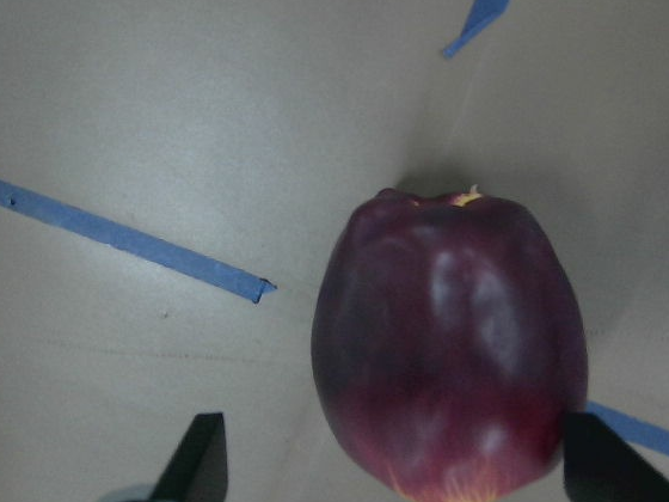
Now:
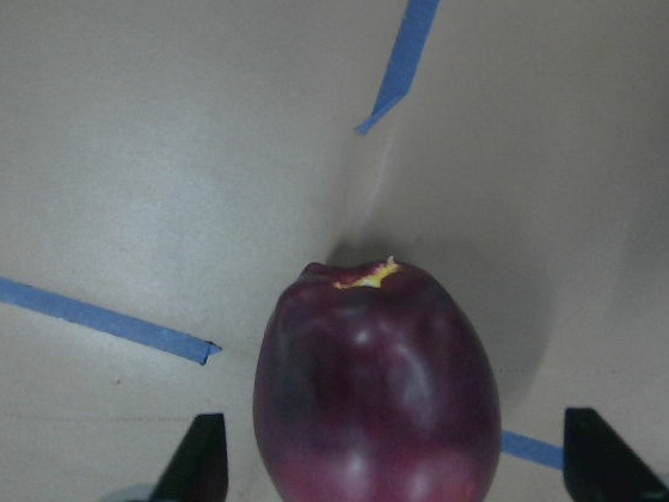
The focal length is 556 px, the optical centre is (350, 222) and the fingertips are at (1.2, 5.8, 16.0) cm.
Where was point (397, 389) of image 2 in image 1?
[480, 317]
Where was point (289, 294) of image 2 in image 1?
[362, 211]
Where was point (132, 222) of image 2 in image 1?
[188, 145]
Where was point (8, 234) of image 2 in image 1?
[57, 152]
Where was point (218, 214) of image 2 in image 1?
[281, 141]
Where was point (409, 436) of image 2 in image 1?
[489, 374]
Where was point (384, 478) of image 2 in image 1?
[455, 422]
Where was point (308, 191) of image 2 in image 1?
[383, 120]
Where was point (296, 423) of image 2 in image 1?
[360, 353]
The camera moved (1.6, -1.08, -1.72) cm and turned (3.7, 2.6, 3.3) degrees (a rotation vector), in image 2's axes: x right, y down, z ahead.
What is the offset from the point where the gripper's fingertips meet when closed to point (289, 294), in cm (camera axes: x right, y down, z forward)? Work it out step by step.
Same point in image 1: (362, 211)
Lens distortion: small
Corrected for the turn = (362, 211) rotated by (-3.7, -2.6, -3.3) degrees = (337, 247)
Shift in x = 337 - 289 = 48 px
Pixels from centre = 337 - 350 = -13 px
Depth = (focal length × move right - pixels from centre × move ahead) / shift = (556 × 1.6 - (-13) × (-1.72)) / 48 = (889.6 - 22.36) / 48 = 867.24 / 48 = 18.1 cm
Right of the camera = (x - centre x) × depth / focal length = (289 - 350) × 18.1 / 556 = -2.0 cm
Down from the camera = (y - centre y) × depth / focal length = (294 - 222) × 18.1 / 556 = 2.3 cm
From the fingertips = (right, down, depth) - fingertips = (-2.0, 2.3, 18.1) - (1.2, 5.8, 16.0) = (-3.2, -3.5, 2.1) cm
Between the fingers? no
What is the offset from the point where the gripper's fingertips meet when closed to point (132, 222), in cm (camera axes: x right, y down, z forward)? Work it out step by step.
Same point in image 1: (188, 145)
Lens distortion: small
Corrected for the turn = (188, 145) rotated by (-3.7, -2.6, -3.3) degrees = (158, 191)
Shift in y = 191 - 222 = -31 px
Pixels from centre = 191 - 222 = -31 px
Depth = (focal length × move down - pixels from centre × move ahead) / shift = (556 × (-1.08) - (-31) × (-1.72)) / (-31) = (-600.48 - 53.32) / (-31) = -653.8 / (-31) = 21.1 cm
Right of the camera = (x - centre x) × depth / focal length = (132 - 350) × 21.1 / 556 = -8.3 cm
Down from the camera = (y - centre y) × depth / focal length = (222 - 222) × 21.1 / 556 = 0.0 cm
From the fingertips = (right, down, depth) - fingertips = (-8.3, 0.0, 21.1) - (1.2, 5.8, 16.0) = (-9.5, -5.8, 5.1) cm
Between the fingers? no
